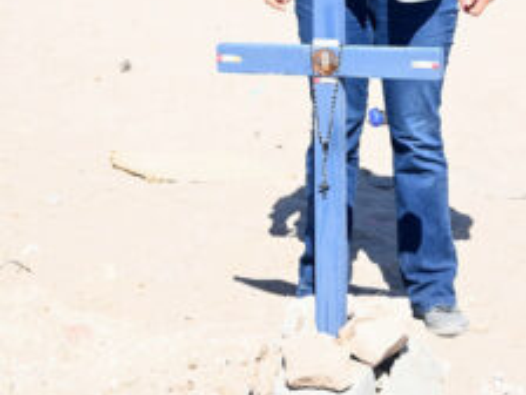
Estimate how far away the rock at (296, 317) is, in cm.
294.1
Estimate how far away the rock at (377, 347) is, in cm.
278.3
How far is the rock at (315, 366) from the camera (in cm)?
267.6
